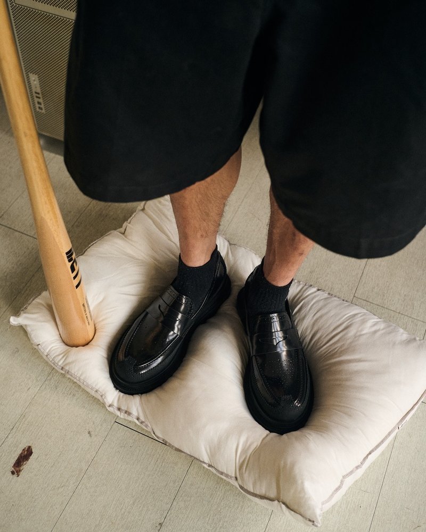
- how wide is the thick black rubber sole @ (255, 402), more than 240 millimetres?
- no
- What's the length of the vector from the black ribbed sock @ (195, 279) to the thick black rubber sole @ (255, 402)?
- They're about 214 millimetres apart.
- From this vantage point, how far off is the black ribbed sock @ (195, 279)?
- 1124 millimetres or so.
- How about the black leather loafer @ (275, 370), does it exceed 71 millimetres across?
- yes
